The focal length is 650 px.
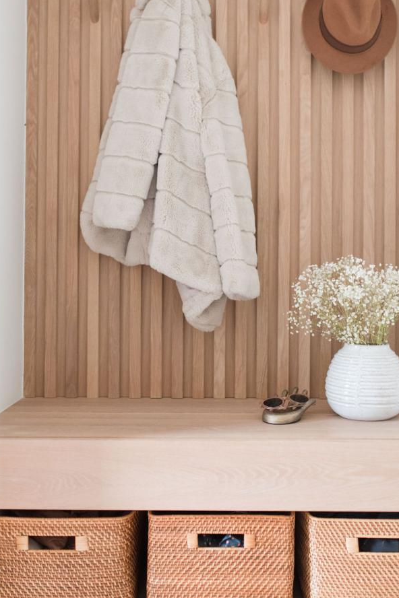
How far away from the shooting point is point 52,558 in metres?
1.57

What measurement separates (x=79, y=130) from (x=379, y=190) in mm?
954

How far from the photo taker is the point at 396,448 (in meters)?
1.50

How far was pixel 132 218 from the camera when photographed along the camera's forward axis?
181 cm

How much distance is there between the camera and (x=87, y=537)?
5.13ft

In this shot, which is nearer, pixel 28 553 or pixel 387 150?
pixel 28 553

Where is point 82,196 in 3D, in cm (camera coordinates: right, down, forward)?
(-37, -32, 205)

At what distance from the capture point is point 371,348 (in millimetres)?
1698

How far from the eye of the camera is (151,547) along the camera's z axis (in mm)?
1570

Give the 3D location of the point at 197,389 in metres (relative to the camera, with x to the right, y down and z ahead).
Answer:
(0.00, 0.28, 2.03)

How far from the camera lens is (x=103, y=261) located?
2.04m

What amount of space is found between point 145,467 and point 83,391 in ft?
1.95

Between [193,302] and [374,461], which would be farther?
[193,302]

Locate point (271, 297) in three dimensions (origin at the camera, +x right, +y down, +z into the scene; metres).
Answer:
(0.22, -0.01, 2.01)

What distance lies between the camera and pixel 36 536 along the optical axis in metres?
1.59

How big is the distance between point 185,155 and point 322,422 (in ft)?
2.71

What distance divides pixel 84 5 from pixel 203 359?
3.82 feet

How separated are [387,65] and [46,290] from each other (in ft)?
4.16

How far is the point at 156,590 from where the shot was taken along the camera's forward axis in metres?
1.56

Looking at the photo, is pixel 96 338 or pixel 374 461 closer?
pixel 374 461

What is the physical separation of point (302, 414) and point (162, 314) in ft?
1.83
